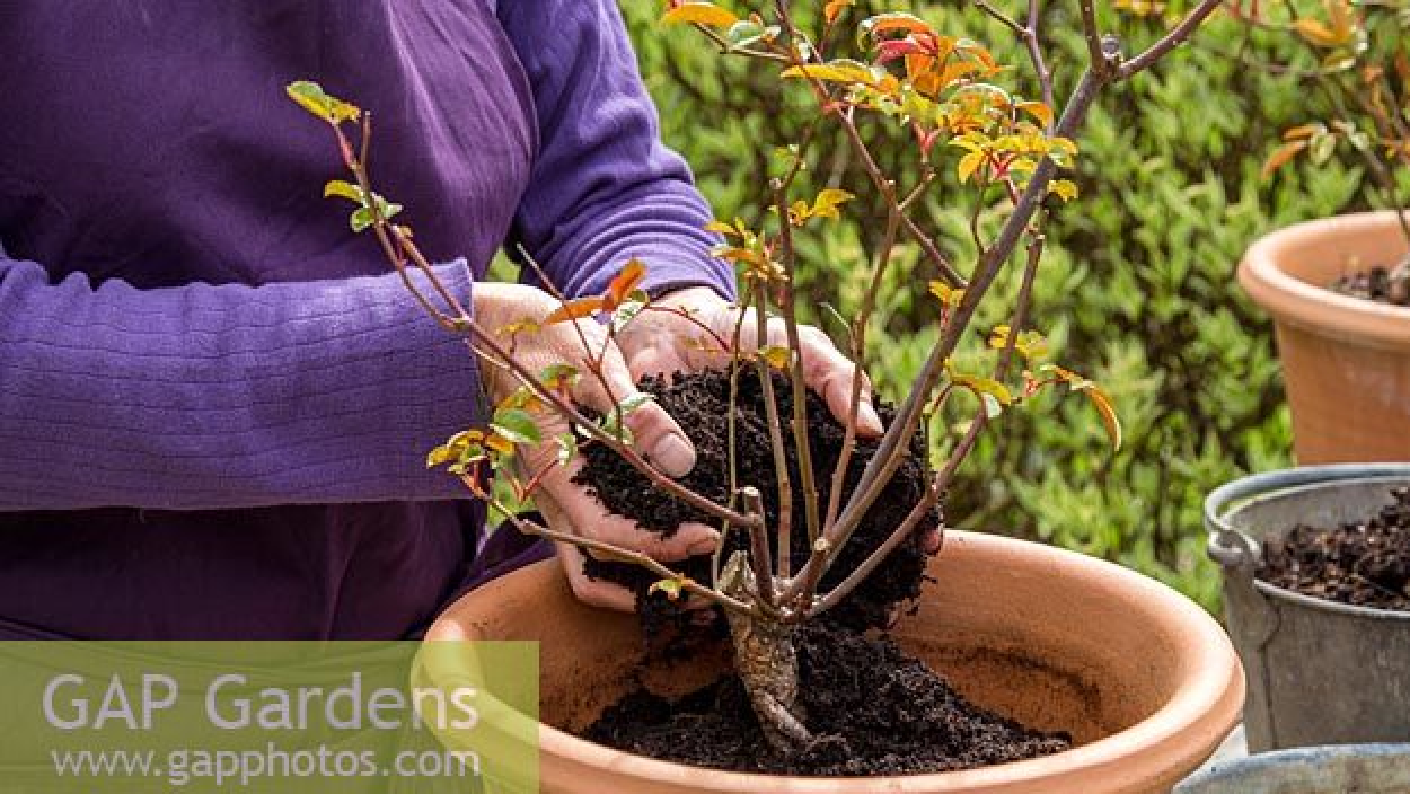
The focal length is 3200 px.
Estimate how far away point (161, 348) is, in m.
1.474
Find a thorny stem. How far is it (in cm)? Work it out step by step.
Position in the image: (959, 323)
Edges: (829, 558), (1095, 75)
Size in pixels = √((1095 − 829)² + (558 − 75)²) = 551 px
True size ≈ 24.4 cm
Distance from the camera = focal length × true size ÷ size in pixels = 3200 × 24.4 ÷ 551 = 141.7 cm
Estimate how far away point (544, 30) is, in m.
1.750
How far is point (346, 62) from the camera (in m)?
1.591
